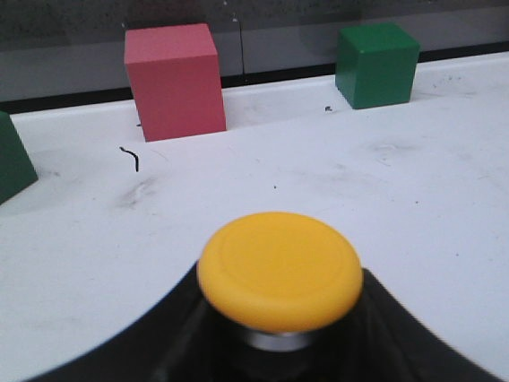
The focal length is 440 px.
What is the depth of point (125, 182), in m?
0.284
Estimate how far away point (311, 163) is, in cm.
29.9
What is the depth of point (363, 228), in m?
0.250
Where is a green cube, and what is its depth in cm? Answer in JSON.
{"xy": [377, 58], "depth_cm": 32.8}
